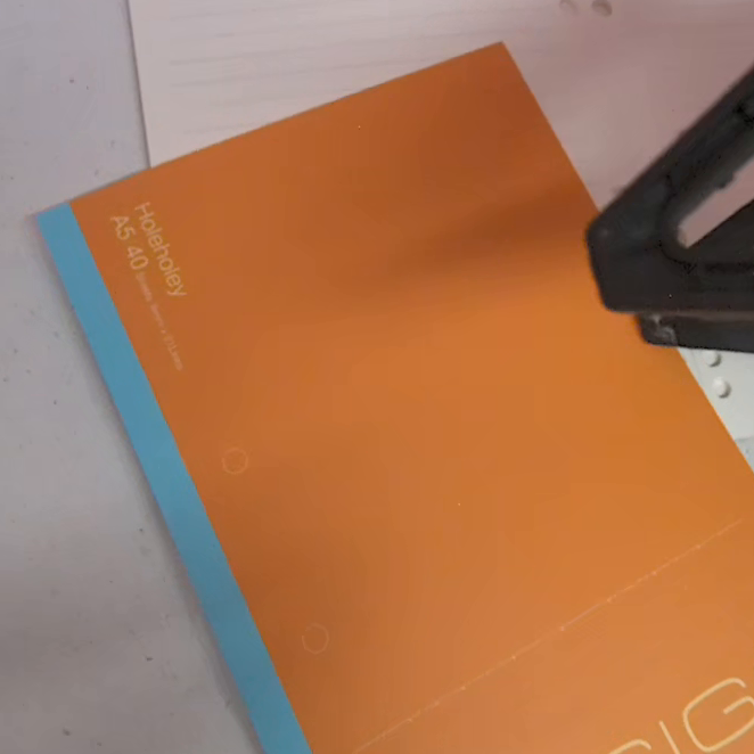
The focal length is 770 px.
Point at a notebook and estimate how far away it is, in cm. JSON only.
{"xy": [534, 634], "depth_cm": 20.2}
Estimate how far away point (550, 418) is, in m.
0.219
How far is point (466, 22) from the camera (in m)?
0.254
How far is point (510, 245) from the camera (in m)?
0.232
